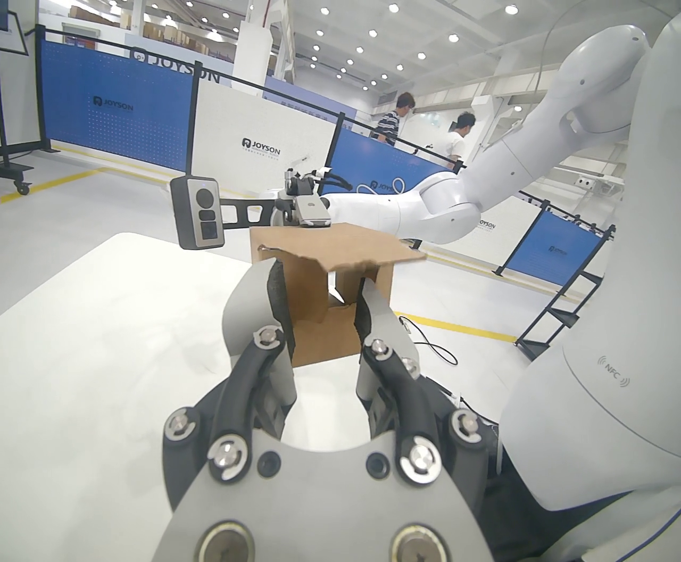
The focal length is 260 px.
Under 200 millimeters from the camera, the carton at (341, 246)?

yes

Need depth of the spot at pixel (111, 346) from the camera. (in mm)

341 millimeters

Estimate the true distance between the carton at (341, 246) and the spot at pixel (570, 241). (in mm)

4896 millimeters

